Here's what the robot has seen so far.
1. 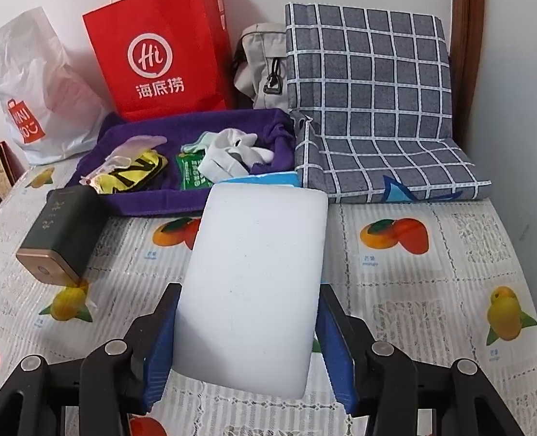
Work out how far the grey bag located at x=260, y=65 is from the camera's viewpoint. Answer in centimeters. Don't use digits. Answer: forty-six centimetres
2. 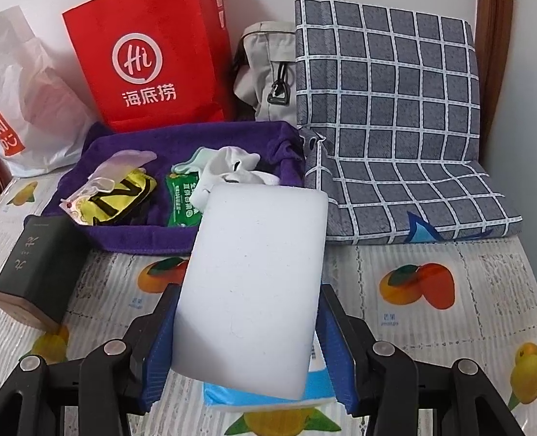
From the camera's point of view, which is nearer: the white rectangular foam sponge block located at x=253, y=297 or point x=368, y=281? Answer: the white rectangular foam sponge block located at x=253, y=297
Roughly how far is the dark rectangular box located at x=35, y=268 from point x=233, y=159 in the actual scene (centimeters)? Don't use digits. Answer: twenty-six centimetres
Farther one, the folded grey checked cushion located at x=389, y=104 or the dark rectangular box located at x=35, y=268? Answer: the folded grey checked cushion
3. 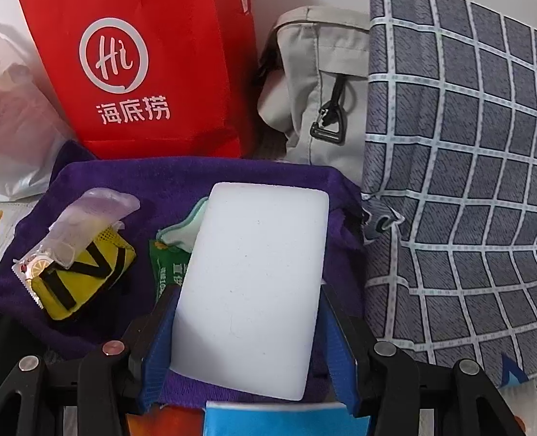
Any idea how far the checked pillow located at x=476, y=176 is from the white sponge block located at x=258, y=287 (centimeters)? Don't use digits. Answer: twenty centimetres
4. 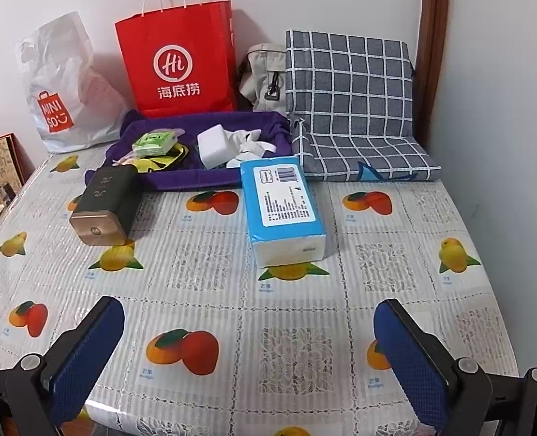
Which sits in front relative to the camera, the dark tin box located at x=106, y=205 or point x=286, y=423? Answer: point x=286, y=423
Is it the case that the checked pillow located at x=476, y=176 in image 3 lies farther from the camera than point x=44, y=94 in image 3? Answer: no
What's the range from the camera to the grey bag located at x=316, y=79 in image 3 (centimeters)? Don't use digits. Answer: twenty-five centimetres
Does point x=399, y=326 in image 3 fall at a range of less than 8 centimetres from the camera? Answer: no
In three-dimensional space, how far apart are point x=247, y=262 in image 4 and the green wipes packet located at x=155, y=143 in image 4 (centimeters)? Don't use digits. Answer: twenty-nine centimetres
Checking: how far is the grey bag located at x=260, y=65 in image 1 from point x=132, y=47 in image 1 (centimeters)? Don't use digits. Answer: twenty-three centimetres
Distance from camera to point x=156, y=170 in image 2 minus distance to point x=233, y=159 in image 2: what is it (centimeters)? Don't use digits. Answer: six centimetres
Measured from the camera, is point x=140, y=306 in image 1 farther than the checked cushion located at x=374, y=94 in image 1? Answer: no
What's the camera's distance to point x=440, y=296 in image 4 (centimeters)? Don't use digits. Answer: thirty-four centimetres
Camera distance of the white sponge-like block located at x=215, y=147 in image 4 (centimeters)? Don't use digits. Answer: forty-nine centimetres
